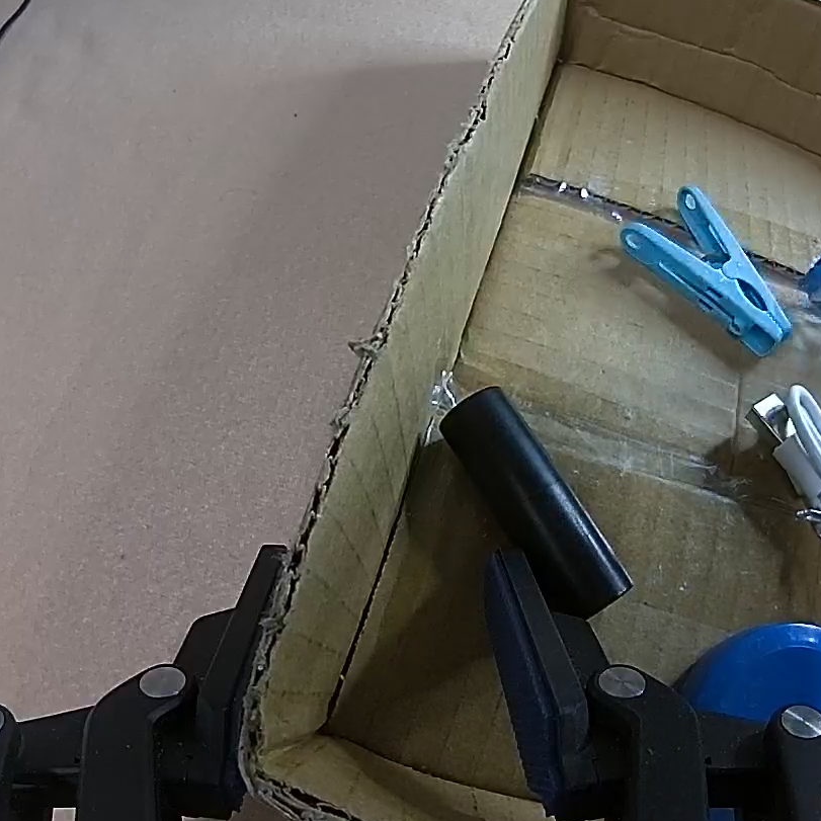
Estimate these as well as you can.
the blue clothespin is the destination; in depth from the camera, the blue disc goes farther
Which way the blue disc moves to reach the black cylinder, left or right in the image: left.
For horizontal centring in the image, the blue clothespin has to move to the left.
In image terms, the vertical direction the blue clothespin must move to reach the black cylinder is down.
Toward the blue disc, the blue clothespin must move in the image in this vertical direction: down.
